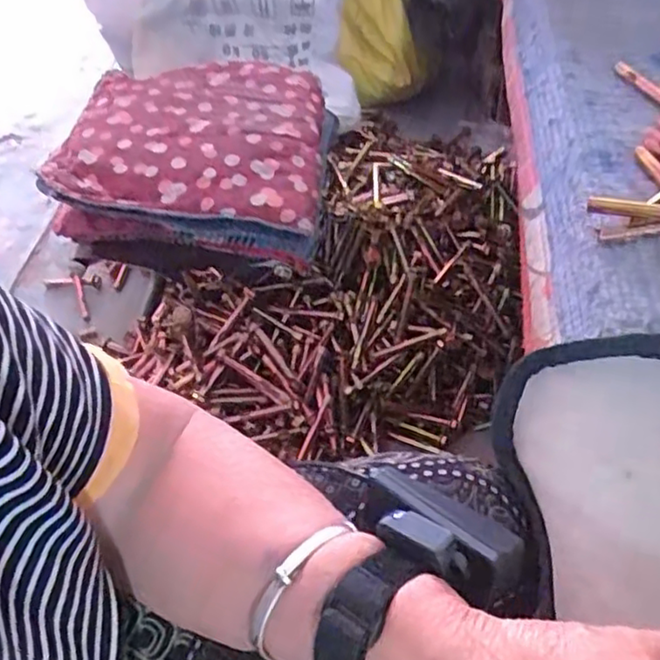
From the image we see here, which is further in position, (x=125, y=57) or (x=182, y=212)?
(x=125, y=57)

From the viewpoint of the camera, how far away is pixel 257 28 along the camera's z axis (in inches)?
50.87

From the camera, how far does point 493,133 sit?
1.245 metres

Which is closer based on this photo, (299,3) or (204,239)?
(204,239)

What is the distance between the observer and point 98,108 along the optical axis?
89.1 centimetres

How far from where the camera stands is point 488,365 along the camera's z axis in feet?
2.807

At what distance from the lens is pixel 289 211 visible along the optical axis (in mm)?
758

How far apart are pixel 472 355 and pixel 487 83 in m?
0.869

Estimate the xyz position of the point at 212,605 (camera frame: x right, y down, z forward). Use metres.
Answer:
(-0.054, 0.127, 0.303)

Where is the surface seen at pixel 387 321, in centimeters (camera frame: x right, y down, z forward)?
(7.4, -1.1, 85.1)

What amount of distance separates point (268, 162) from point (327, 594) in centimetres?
61.2

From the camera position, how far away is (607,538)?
1.001 feet

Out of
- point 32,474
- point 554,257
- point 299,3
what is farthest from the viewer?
point 299,3

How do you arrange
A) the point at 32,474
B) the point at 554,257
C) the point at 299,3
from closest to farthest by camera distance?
the point at 32,474, the point at 554,257, the point at 299,3

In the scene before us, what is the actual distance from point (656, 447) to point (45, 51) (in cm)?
180.0

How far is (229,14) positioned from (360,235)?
0.692 m

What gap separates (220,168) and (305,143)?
116 millimetres

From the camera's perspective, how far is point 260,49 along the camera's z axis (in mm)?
1287

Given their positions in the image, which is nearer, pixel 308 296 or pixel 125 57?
pixel 308 296

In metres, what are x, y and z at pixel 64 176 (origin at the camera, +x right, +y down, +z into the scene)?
(-0.323, -0.186, 0.794)

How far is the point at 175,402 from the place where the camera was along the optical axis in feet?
1.198

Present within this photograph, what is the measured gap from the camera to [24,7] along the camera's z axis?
64.71 inches

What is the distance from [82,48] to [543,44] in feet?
4.509
